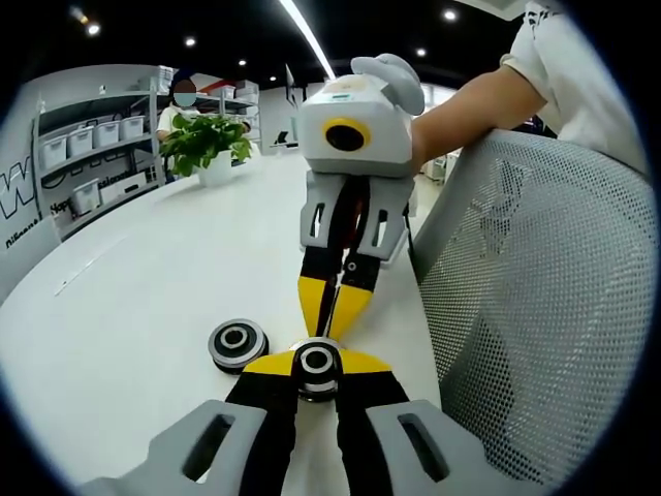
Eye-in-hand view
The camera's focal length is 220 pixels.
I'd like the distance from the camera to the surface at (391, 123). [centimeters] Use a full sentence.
Along the camera's viewing axis, the surface at (391, 123) is 10.3cm out.
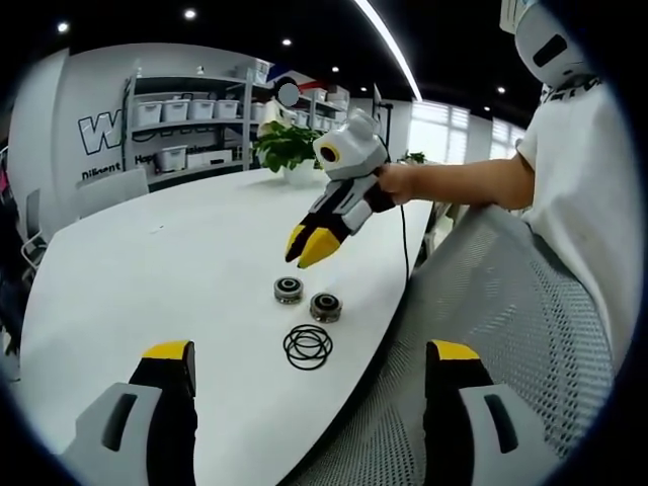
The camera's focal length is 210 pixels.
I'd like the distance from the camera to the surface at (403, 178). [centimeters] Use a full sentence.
Along the camera's viewing axis, the surface at (403, 178) is 26.7cm out.
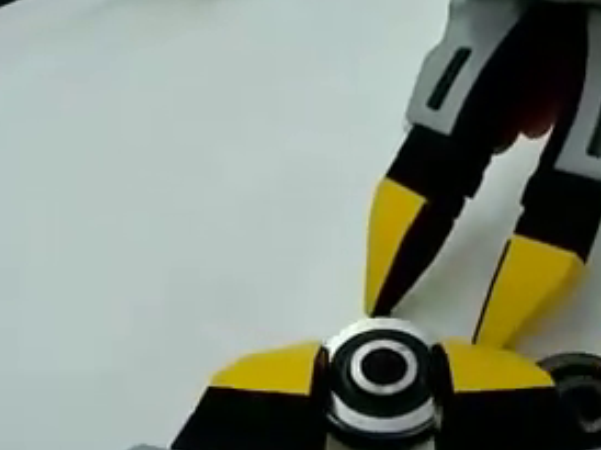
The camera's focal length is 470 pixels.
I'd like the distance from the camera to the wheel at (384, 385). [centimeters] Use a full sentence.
Along the camera's viewing axis, the wheel at (384, 385) is 12.8cm out.
